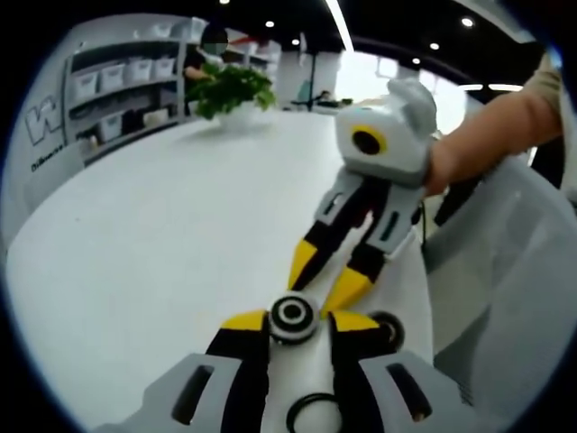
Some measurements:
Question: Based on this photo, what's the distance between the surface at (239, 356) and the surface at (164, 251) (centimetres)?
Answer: The distance from the surface at (239, 356) to the surface at (164, 251) is 17.8 centimetres.

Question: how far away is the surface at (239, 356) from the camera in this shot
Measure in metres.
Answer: The surface at (239, 356) has a depth from the camera of 0.064 metres.

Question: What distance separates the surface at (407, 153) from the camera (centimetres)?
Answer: The z-distance from the camera to the surface at (407, 153) is 11.1 centimetres.

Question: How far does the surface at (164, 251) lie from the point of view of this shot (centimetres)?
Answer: Measured from the camera, the surface at (164, 251) is 18.5 centimetres away.

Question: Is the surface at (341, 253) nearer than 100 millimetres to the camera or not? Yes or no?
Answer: no

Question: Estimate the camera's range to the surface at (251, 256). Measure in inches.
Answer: From the viewpoint of this photo, the surface at (251, 256) is 7.7 inches away.

